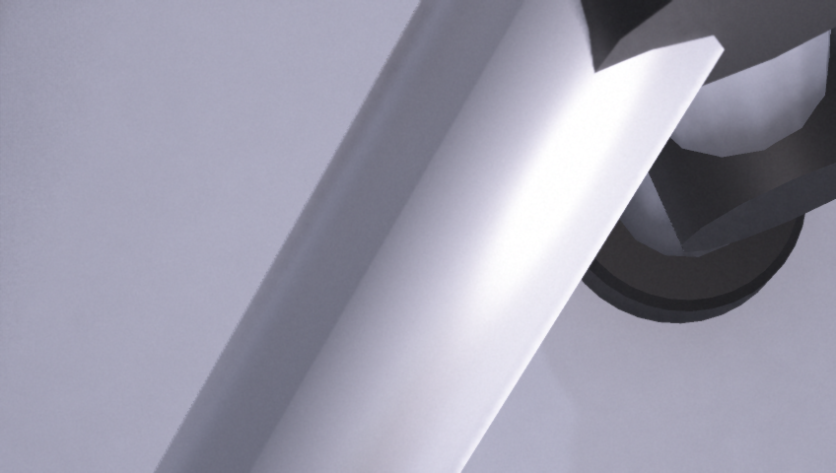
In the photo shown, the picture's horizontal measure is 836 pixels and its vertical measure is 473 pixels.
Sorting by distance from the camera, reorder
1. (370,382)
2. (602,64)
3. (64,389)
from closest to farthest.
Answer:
(602,64)
(370,382)
(64,389)

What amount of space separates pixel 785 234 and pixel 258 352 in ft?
1.270

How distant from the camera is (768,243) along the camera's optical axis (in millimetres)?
704

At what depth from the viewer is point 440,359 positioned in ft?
1.168

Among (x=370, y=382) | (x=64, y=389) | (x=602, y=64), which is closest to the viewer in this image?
(x=602, y=64)

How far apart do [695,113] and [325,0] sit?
0.310m

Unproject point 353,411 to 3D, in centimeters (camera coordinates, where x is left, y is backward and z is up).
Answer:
(1.4, -35.8, -3.7)

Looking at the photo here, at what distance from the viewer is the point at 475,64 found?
0.341 metres

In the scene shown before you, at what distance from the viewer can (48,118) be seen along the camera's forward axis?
29.70 inches

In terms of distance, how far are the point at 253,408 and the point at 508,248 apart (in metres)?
0.067

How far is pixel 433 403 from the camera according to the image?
360mm

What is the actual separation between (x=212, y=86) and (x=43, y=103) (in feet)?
0.249

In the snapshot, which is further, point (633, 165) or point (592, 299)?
point (592, 299)

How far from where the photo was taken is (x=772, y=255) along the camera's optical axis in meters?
0.702

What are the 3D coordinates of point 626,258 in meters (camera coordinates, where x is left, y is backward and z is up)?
(-0.087, -0.702, -0.009)

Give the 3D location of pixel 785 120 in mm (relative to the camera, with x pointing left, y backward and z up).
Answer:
(-113, -518, 36)

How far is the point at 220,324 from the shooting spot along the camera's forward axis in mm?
732

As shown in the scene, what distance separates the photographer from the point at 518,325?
36.1 cm

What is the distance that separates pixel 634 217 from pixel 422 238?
0.347 m

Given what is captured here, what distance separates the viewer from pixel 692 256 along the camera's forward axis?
2.304 feet

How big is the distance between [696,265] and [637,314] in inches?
1.49

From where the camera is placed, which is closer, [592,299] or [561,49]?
[561,49]
